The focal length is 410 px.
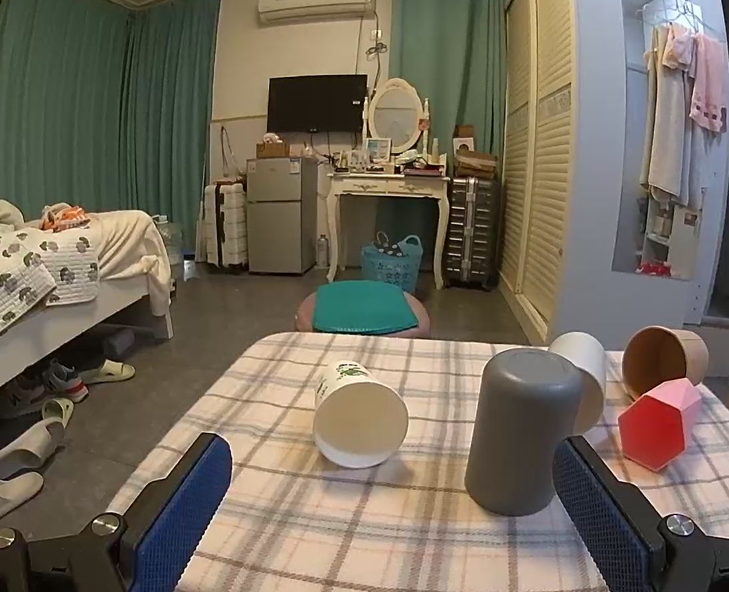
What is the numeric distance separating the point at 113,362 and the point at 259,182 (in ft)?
5.436

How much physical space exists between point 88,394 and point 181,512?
156.4 cm

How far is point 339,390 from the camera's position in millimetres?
282

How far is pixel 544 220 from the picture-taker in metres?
1.695

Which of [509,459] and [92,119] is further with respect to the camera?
[92,119]

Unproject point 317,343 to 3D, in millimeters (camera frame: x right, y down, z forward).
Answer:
(-60, 60, 518)

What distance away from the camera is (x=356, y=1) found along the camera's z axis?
2445mm

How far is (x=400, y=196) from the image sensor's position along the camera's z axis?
106.37 inches

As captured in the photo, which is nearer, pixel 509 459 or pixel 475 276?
pixel 509 459

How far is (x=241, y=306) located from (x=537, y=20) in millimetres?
2283

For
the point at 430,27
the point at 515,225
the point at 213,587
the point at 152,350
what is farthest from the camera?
the point at 430,27

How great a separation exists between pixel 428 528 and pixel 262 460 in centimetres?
13.9

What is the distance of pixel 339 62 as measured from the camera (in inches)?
106.35

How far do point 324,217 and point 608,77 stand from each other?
213.4cm

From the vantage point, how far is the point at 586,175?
1.240m

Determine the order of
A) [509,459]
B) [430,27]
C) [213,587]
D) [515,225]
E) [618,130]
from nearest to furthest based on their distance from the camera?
[213,587] < [509,459] < [618,130] < [515,225] < [430,27]

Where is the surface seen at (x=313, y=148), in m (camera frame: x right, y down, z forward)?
(-0.384, -1.089, 2.899)

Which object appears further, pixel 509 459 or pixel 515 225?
pixel 515 225

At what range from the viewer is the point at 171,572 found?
65mm

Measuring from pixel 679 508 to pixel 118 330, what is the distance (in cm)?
200.0

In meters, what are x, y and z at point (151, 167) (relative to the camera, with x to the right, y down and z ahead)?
(-1.921, -1.175, 3.232)

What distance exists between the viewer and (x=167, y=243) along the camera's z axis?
2.693m

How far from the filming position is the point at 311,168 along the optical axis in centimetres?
279.8
